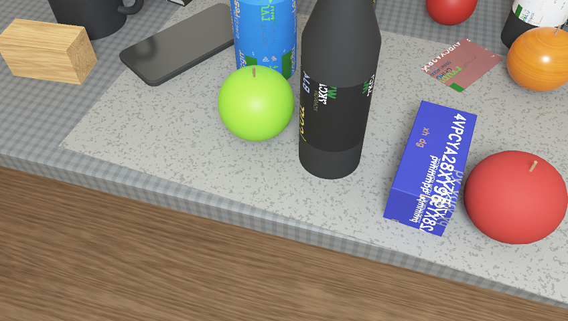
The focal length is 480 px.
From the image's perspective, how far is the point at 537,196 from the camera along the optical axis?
0.35m

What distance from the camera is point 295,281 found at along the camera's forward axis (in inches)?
54.39

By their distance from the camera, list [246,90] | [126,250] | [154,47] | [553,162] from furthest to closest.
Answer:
1. [126,250]
2. [154,47]
3. [553,162]
4. [246,90]

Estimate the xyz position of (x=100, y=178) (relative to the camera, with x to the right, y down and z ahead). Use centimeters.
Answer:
(-17.5, 1.7, 45.7)

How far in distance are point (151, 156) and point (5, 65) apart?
0.24 meters

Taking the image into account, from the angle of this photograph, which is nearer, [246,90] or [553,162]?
[246,90]

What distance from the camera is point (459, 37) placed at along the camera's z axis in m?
0.58

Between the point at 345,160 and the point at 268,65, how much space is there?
0.463 feet

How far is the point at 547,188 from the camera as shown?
1.172ft

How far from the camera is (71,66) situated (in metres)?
0.52

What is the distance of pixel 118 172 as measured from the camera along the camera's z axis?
45.9cm

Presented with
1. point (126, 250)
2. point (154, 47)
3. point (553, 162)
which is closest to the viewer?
point (553, 162)

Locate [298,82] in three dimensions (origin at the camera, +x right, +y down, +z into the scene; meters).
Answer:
(0.016, -0.087, 0.534)

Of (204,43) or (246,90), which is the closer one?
(246,90)

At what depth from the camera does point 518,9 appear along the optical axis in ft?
1.77

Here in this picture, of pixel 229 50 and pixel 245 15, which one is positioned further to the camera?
pixel 229 50

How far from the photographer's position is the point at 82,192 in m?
1.59

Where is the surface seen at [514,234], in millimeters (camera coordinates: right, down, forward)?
(176, 57, 367)

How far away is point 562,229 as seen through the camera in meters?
0.41

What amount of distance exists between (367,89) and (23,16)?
491 millimetres

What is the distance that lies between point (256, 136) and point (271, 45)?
0.328 feet

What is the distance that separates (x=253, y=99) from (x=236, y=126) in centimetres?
3.2

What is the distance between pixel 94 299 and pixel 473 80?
1.21 metres
